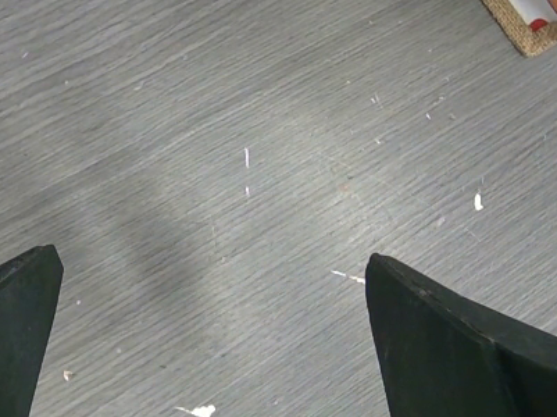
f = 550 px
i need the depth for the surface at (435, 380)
10.9cm
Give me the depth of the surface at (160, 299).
25.7cm
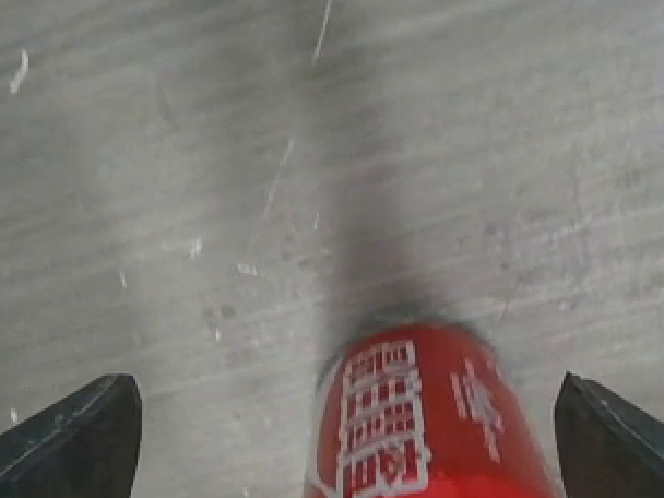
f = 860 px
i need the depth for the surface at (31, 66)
25.5cm
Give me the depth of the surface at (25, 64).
25.5cm
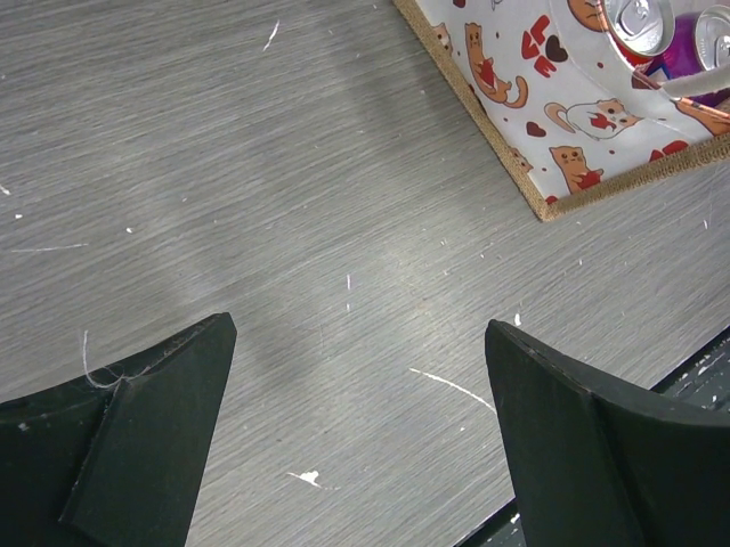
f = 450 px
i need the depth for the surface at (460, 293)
32.6cm
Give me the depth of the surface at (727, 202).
42.8cm
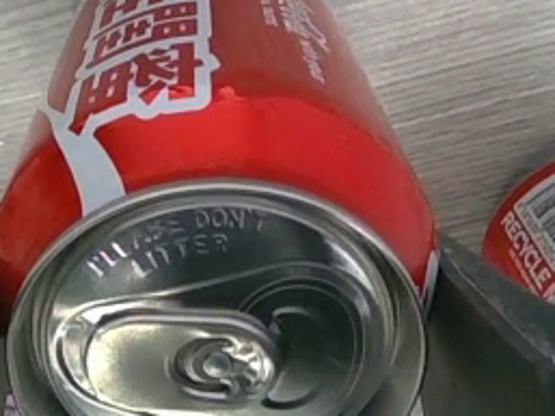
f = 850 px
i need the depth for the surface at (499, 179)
24.4cm
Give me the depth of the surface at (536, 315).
10.2cm
